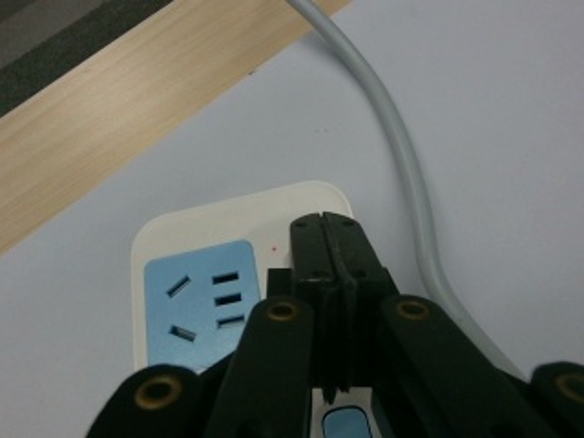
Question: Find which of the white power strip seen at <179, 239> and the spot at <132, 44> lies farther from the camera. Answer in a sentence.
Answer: Of the white power strip seen at <179, 239> and the spot at <132, 44>, the one farther from the camera is the spot at <132, 44>.

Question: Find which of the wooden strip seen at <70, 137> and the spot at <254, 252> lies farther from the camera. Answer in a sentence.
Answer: Of the wooden strip seen at <70, 137> and the spot at <254, 252>, the one farther from the camera is the wooden strip seen at <70, 137>.

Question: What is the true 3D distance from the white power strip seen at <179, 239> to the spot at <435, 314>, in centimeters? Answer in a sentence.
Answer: Going straight from the white power strip seen at <179, 239> to the spot at <435, 314> covers 8.1 centimeters.

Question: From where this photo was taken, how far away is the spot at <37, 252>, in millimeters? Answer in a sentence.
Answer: From the lens, the spot at <37, 252> is about 162 millimeters away.

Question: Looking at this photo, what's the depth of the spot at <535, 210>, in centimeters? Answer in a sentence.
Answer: From the viewpoint of this photo, the spot at <535, 210> is 14.2 centimeters away.

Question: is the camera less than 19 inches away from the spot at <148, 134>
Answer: Yes

